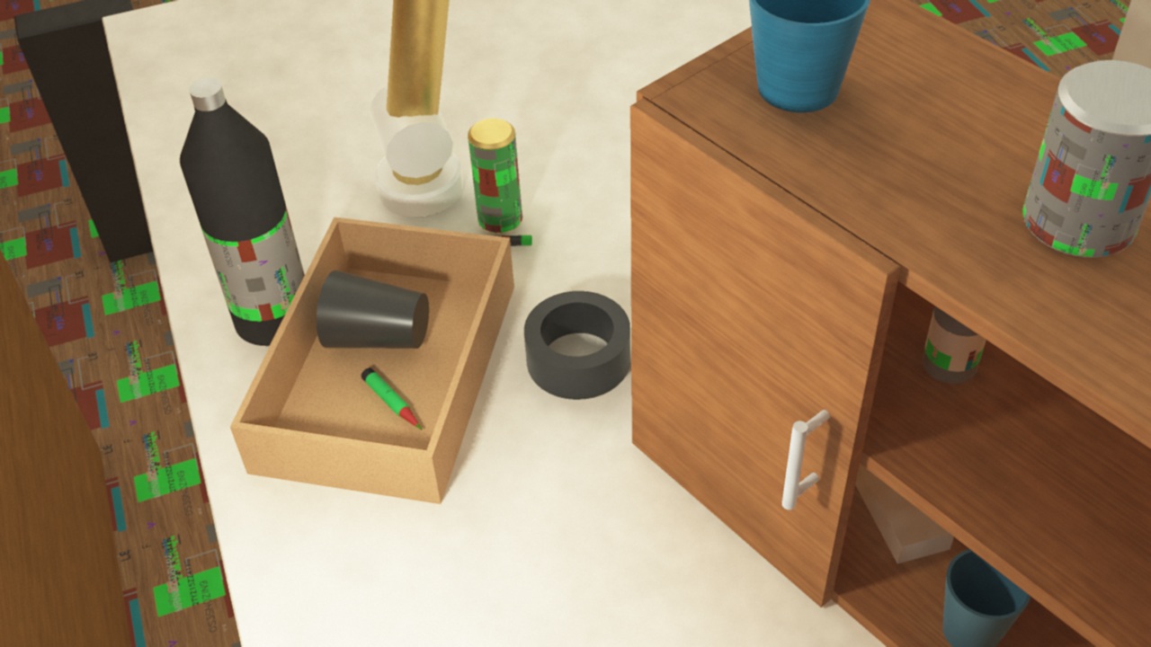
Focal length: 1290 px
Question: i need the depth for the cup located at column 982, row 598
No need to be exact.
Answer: 1.1 meters

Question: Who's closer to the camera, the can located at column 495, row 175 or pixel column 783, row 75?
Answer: pixel column 783, row 75

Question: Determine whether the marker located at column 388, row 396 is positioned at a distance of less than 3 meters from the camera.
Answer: yes

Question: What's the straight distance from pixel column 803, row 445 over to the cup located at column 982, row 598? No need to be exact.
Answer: 0.3 meters

